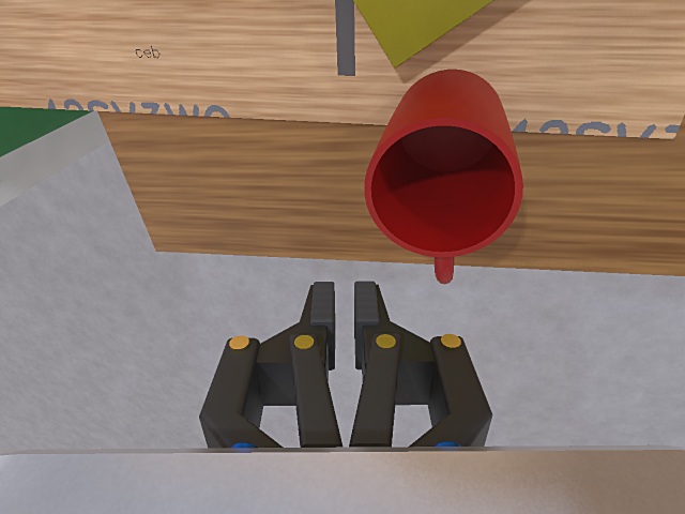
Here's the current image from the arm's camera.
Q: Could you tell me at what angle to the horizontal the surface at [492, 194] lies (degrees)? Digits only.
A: 89
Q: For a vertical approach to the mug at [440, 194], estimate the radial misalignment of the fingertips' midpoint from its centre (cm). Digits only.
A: 2.6
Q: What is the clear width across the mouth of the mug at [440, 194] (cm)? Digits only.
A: 6.4
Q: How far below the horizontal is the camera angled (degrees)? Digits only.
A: 52
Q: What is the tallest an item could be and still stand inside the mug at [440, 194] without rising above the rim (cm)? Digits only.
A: 8.7
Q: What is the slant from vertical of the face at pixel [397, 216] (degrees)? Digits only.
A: 1
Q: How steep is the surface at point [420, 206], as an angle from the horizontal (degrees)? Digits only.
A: 88
